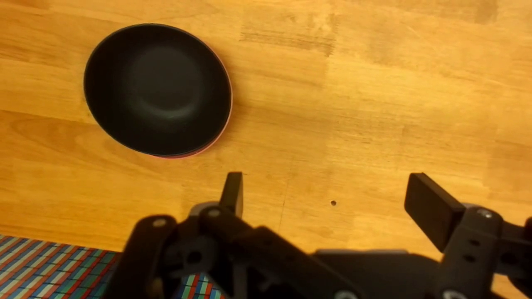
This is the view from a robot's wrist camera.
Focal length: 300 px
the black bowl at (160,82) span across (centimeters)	19.6
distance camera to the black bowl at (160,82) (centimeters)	44.7
